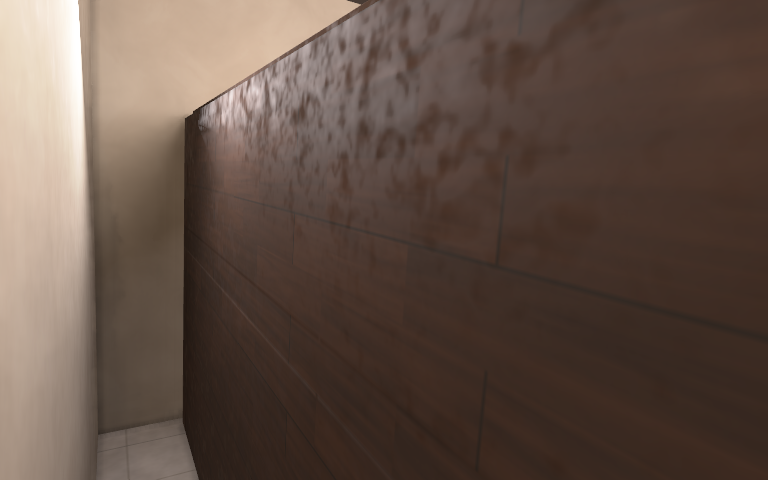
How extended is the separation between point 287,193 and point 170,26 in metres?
2.129

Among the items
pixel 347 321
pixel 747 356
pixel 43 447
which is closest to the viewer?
pixel 747 356

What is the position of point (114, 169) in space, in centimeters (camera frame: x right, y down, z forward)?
(-156.1, -40.8, 260.0)

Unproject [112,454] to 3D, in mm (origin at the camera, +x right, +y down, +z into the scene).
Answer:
(-1558, 1231, 2577)

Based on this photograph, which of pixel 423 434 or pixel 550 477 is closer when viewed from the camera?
pixel 550 477

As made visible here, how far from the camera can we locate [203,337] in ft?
7.341

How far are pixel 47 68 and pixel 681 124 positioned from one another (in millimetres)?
862

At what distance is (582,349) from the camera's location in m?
0.433

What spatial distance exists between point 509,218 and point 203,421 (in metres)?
2.254

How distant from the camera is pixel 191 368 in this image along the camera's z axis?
259.2 centimetres

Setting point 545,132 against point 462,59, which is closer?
point 545,132

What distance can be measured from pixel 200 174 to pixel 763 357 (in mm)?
2313

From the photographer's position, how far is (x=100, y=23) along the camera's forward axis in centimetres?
246.8

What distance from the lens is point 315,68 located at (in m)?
0.985

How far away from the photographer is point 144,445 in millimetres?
2679

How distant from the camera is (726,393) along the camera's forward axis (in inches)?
13.07

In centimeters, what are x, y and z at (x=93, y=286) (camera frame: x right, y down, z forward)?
(-153.4, 24.6, 237.1)

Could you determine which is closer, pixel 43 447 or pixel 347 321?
pixel 43 447

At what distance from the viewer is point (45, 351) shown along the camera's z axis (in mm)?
645

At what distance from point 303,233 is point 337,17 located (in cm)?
261.1

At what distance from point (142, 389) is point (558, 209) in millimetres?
3100

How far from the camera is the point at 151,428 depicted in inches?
112.50

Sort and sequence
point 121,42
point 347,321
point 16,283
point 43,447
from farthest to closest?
point 121,42 → point 347,321 → point 43,447 → point 16,283
